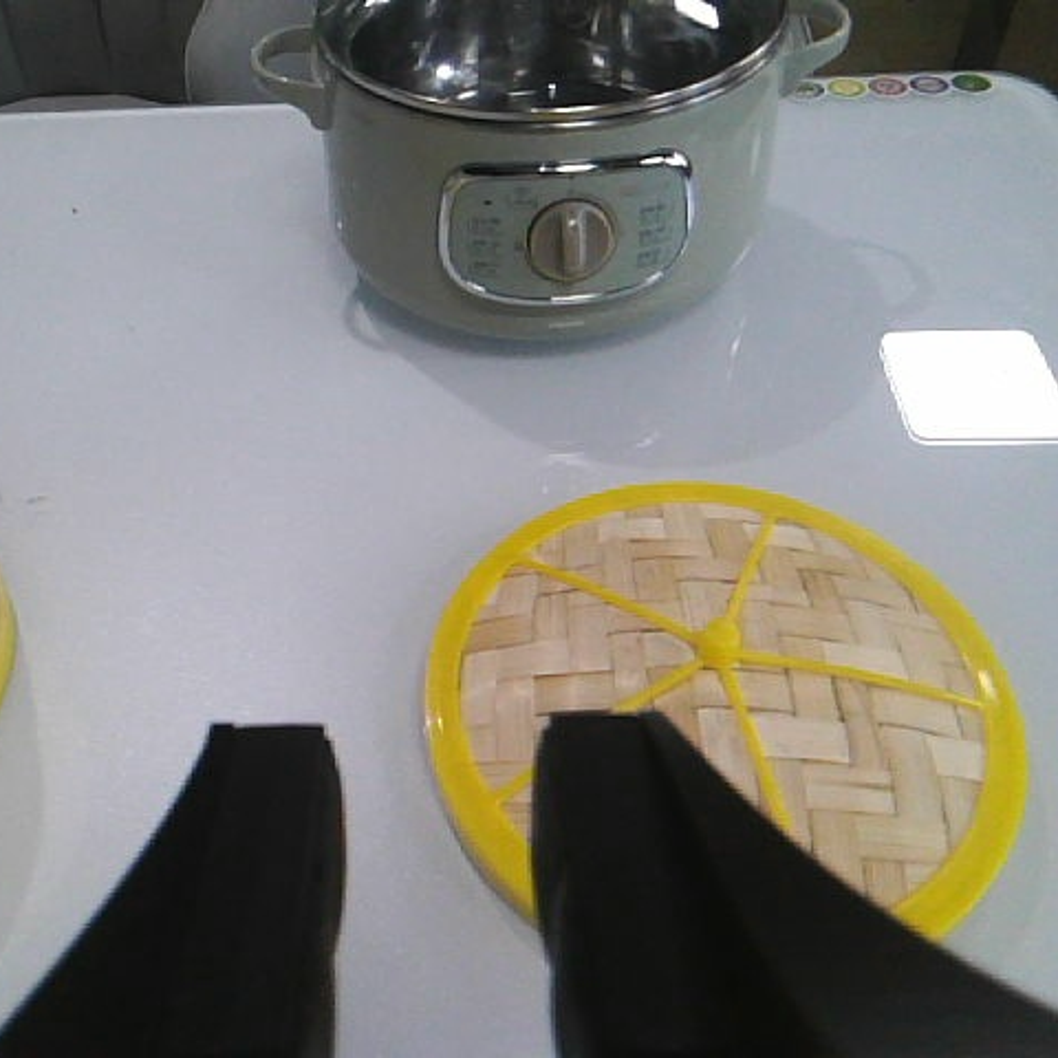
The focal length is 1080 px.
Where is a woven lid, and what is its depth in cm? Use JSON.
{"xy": [721, 684], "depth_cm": 39.7}
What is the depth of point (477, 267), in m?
0.528
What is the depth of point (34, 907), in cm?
39.5
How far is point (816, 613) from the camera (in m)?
0.424
